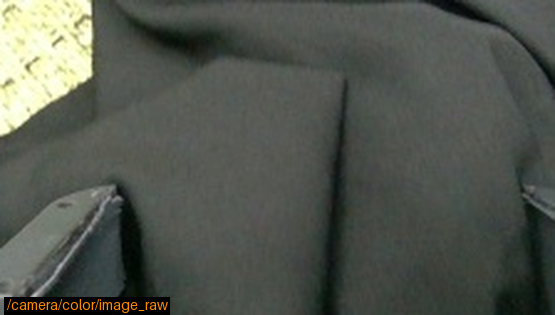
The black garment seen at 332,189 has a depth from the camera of 9.8 cm.
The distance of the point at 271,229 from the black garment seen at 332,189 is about 1.4 cm.
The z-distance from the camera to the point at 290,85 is 11.1 cm.
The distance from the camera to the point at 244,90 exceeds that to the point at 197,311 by 2.2 cm.
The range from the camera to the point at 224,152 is 10.6 cm.
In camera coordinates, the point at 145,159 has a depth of 11.1 cm.
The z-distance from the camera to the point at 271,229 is 9.5 cm.
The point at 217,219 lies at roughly 9.7 cm from the camera.
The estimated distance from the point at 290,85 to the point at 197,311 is 4.8 cm.
